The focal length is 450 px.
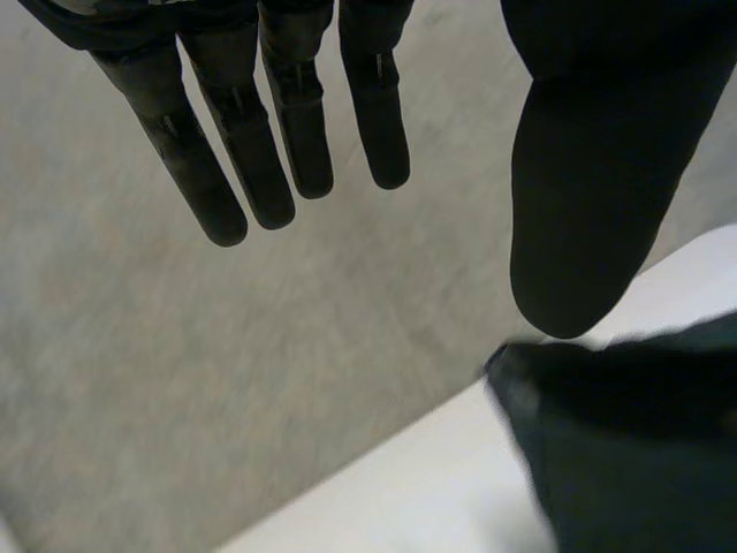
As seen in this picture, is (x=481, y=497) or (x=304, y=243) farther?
(x=304, y=243)

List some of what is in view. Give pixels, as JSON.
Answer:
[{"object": "shorts", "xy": [633, 438]}]

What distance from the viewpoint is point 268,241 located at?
0.67m

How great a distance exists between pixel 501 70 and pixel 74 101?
668 mm

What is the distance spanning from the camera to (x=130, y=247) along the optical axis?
0.62 metres

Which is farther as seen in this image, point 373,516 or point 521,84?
point 521,84

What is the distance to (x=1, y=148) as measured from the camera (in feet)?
1.93

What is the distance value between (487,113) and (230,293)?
51.9 centimetres

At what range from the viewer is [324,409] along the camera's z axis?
67.4cm

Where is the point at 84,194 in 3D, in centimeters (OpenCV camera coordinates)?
(-38.8, -11.8, 61.1)

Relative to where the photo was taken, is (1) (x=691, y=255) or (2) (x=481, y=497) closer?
(2) (x=481, y=497)

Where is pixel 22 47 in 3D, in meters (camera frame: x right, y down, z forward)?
(-0.464, -0.311, 0.600)

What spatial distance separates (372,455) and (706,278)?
0.57 metres

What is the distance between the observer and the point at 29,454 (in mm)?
579

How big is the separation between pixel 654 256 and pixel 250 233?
28.73 inches

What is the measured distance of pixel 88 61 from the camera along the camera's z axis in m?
0.62

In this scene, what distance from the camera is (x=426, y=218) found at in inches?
28.87

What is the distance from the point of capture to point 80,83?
2.020ft
